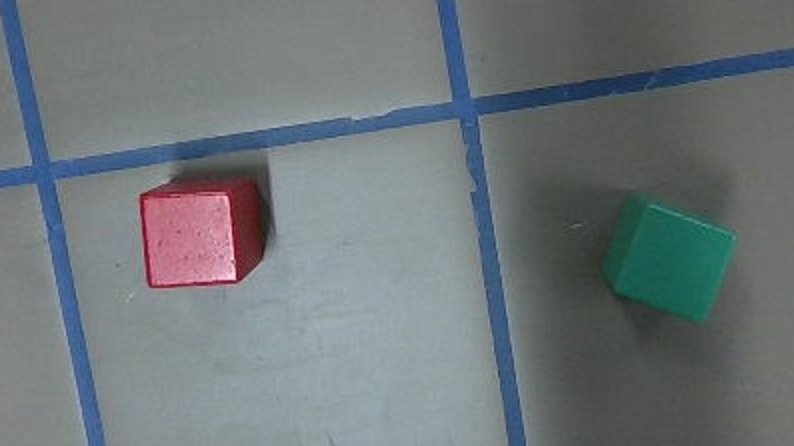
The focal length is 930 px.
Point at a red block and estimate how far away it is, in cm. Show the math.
Position in the image: (203, 225)
Edge pixels: (142, 237), (262, 228)
Span in pixels = √((262 - 142)² + (237 - 228)²) = 120 px
Physical span ≈ 6.5 cm
Distance = focal length · physical span / span in pixels = 930 · 6.5 / 120 = 50.4 cm
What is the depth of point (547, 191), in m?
0.513
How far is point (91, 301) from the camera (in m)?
0.524
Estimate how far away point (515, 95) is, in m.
0.508
